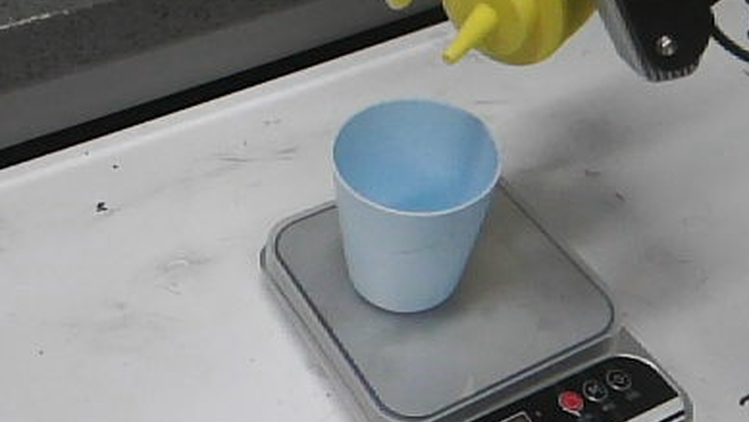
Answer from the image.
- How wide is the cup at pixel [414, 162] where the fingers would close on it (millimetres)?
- 65 millimetres wide.
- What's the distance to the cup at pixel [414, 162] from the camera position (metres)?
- I'd say 0.453 metres.
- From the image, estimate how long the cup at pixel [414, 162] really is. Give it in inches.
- That's around 3.9 inches.
